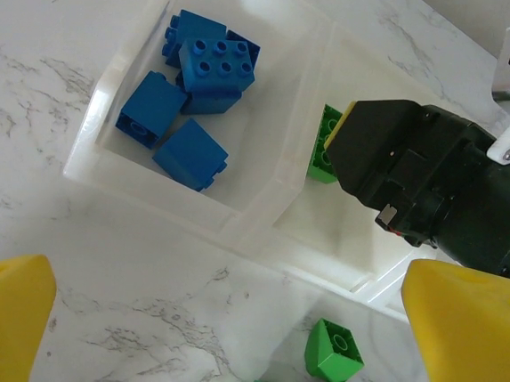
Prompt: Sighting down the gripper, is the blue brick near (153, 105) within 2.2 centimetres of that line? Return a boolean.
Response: False

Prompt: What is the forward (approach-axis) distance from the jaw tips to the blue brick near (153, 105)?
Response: Estimated 15.8 centimetres.

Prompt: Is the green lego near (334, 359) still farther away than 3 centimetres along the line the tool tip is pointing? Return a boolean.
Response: True

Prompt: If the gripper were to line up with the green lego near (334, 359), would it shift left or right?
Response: From what I can see, right.

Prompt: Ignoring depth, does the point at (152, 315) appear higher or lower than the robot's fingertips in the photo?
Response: In the photo, the point at (152, 315) appears lower than the robot's fingertips.

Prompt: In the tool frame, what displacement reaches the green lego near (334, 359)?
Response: You'd move 7.8 centimetres right, 17.6 centimetres down and 8.5 centimetres forward.

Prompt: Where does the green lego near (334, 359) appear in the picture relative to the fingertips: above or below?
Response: The green lego near (334, 359) appears below the fingertips in the picture.

